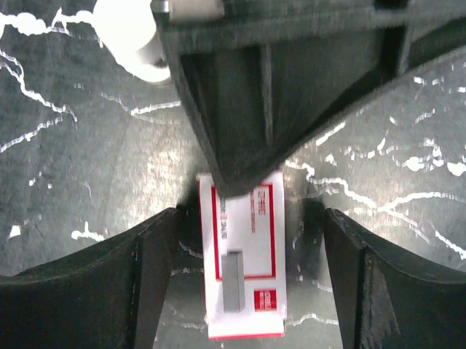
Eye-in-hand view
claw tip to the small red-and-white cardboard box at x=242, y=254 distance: 1.9 centimetres.
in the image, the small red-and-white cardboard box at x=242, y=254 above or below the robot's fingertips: Below.
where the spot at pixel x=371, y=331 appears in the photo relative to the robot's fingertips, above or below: Below.
